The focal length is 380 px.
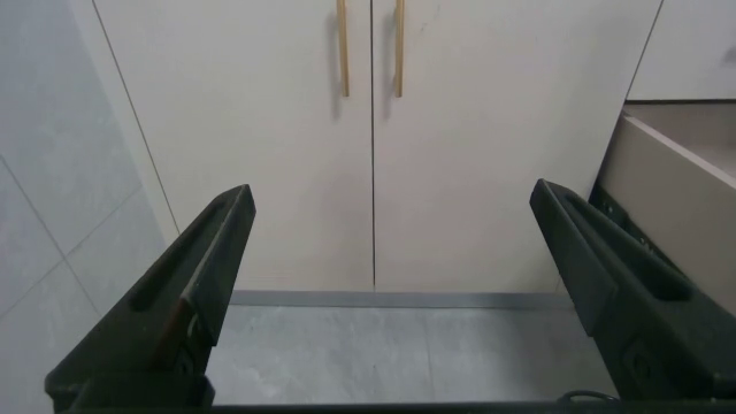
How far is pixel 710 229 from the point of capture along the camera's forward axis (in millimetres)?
469

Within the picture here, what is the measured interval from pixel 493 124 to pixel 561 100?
111mm

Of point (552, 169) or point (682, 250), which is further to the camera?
point (552, 169)

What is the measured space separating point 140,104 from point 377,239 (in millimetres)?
501

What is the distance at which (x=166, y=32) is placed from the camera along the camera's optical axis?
0.56 metres

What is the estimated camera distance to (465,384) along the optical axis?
849mm

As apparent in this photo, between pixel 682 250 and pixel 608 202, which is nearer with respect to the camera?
pixel 682 250

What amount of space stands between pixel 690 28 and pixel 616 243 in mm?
659

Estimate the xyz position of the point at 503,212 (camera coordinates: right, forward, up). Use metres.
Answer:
(0.266, 0.740, 0.000)

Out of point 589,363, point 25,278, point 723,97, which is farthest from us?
point 589,363

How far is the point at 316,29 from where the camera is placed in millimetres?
551

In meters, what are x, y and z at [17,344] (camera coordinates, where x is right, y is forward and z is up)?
(-0.460, 0.484, -0.174)

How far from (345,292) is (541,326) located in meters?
0.50

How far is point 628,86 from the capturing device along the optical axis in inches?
23.15

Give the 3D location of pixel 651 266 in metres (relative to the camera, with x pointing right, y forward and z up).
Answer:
(0.066, 0.086, -0.013)

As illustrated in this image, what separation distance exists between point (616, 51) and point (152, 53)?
0.71 metres

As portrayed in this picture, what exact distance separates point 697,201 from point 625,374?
0.55 metres

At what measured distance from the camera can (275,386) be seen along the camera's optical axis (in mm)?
852

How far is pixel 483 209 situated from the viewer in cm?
73.8

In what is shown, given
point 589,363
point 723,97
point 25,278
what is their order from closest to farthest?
point 25,278 < point 723,97 < point 589,363

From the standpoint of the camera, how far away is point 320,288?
89.0 centimetres

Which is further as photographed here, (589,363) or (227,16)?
(589,363)

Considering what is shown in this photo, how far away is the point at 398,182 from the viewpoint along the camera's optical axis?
2.315ft
